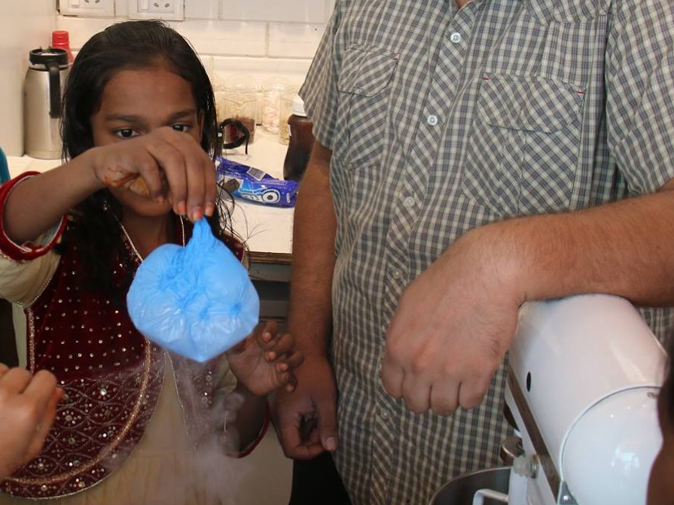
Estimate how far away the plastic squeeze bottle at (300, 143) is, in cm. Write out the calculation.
Edges: (300, 95), (291, 181)
True size ≈ 22.9 cm
Apparent size = √((300 - 291)² + (181 - 95)²) = 86 px
Focal length ≈ 1160 px
Depth = focal length · true size / apparent size = 1160 · 22.9 / 86 = 308.9 cm
